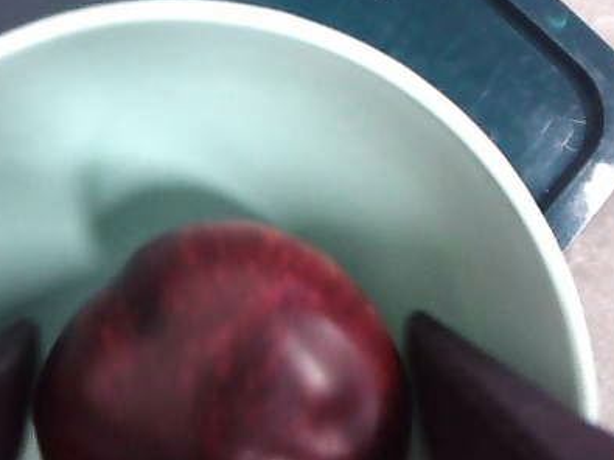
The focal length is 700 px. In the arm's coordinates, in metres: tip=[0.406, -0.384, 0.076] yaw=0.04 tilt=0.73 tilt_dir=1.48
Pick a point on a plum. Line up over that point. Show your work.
Plum: pixel (221, 390)
Going straight down, the gripper lands at: (230, 335)
Offset right in the image: about -0.004 m
Offset up in the image: about -0.011 m
Image right, in the arm's axes = (cos(yaw), sin(yaw)) = (cos(0.04), sin(0.04)) = (0.999, 0.040)
Image up, in the arm's axes = (-sin(yaw), cos(yaw)) = (-0.040, 0.999)
Move = offset right * image right + offset up * image up = -0.004 * (0.999, 0.040) + (-0.011) * (-0.040, 0.999) = (-0.004, -0.011) m
Goal = tip + move = (0.406, -0.384) + (-0.004, -0.011) = (0.402, -0.395) m
Distance to move = sqrt((-0.004)^2 + (-0.011)^2) = 0.012 m
Lined up already (within 0.02 m)? 0.012 < 0.02, so yes
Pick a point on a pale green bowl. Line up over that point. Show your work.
Pale green bowl: pixel (182, 103)
Going straight down, the gripper lands at: (230, 335)
Offset right in the image: about -0.009 m
Offset up in the image: about 0.046 m
Image right, in the arm's axes = (cos(yaw), sin(yaw)) = (cos(0.04), sin(0.04)) = (0.999, 0.040)
Image up, in the arm's axes = (-sin(yaw), cos(yaw)) = (-0.040, 0.999)
Move = offset right * image right + offset up * image up = -0.009 * (0.999, 0.040) + 0.046 * (-0.040, 0.999) = (-0.011, 0.046) m
Goal = tip + move = (0.406, -0.384) + (-0.011, 0.046) = (0.395, -0.338) m
Distance to move = sqrt((-0.011)^2 + 0.046^2) = 0.047 m
Lined up already (within 0.02 m)? 0.047 >= 0.02, so no
